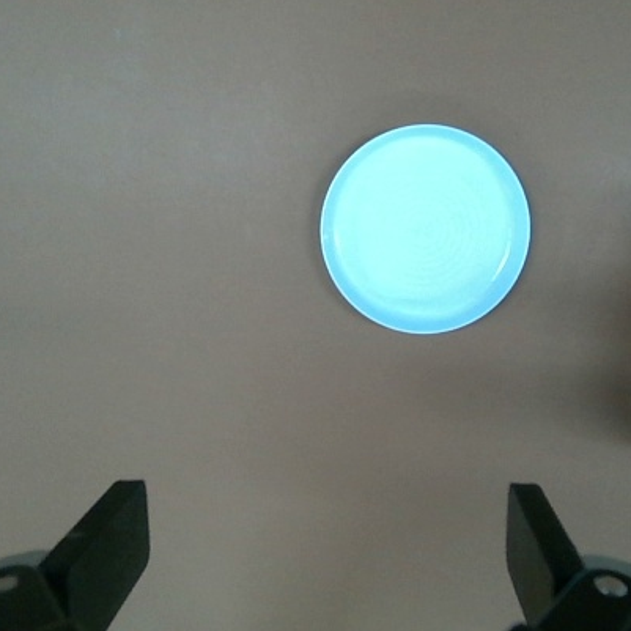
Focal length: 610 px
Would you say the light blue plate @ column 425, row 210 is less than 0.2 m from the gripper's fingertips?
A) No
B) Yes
A
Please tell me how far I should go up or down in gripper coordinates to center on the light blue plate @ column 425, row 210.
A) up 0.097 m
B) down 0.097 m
A
